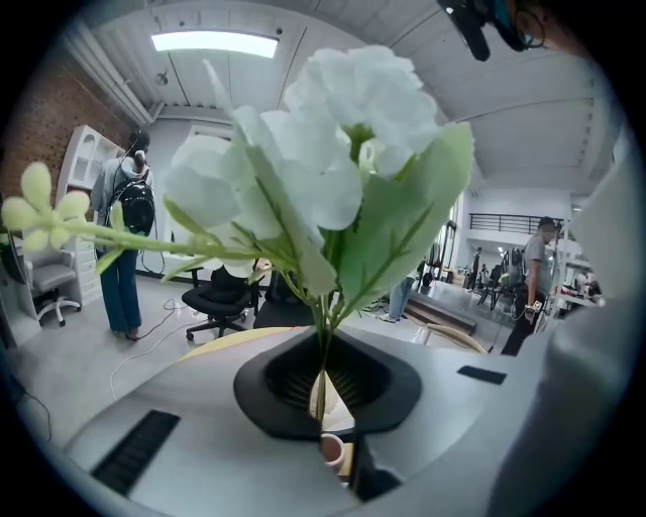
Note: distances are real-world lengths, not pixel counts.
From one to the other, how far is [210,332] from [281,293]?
83.5 cm

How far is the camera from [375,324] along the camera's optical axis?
6.925 feet

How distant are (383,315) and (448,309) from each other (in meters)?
1.282

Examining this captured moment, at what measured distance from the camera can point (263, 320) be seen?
0.974 meters

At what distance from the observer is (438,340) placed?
5.777 ft

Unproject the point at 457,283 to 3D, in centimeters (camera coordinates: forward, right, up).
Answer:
(448.2, 506.8, -109.9)

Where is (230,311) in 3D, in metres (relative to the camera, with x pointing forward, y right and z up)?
(0.993, -0.670, -0.430)

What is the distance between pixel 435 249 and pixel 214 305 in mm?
5616

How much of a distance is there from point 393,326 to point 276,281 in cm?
192.7

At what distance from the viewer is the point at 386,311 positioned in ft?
8.385

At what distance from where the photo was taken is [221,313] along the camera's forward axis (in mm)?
959

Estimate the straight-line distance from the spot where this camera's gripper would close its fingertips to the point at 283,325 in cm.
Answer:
101.8

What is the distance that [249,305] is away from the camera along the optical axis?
46.88 inches

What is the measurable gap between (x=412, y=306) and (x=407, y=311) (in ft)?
0.447

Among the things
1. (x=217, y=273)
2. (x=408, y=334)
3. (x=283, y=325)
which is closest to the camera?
(x=283, y=325)

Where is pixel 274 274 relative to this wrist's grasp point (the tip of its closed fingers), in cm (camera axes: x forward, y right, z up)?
(121.7, -43.1, -13.1)

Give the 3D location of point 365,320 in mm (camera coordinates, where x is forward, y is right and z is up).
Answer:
(2175, 686, -1029)

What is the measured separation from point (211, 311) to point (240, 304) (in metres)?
0.230

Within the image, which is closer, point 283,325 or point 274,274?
point 283,325

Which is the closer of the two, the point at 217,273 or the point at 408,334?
the point at 217,273

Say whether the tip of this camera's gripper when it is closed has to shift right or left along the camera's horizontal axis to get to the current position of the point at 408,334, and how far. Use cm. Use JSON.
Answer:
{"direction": "right", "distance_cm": 126.3}

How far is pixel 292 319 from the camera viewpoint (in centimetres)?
109.7

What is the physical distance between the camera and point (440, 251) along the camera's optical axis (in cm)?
454.8

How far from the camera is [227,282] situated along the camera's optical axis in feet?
4.322

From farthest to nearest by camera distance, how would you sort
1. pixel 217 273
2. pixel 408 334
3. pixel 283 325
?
pixel 408 334 → pixel 217 273 → pixel 283 325
